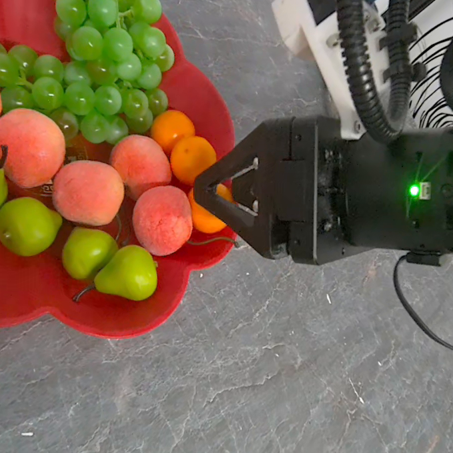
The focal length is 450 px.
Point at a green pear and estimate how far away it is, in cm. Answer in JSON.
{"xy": [129, 274], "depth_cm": 25.2}
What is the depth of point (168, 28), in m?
0.344
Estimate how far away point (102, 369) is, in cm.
27.3
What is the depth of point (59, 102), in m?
0.280
